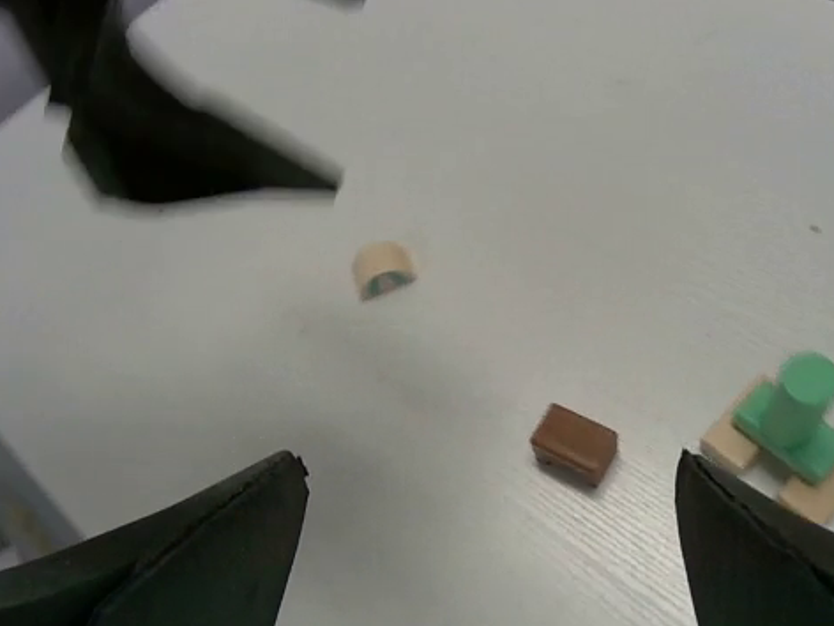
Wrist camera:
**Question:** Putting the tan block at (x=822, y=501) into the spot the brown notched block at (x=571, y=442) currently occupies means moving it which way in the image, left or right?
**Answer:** Left.

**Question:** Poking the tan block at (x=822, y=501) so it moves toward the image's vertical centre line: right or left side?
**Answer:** Right.

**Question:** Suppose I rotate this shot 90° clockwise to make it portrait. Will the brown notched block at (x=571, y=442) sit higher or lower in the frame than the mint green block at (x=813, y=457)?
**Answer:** Higher.

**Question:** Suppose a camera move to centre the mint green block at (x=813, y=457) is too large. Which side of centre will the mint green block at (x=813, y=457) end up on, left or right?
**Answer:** Left.

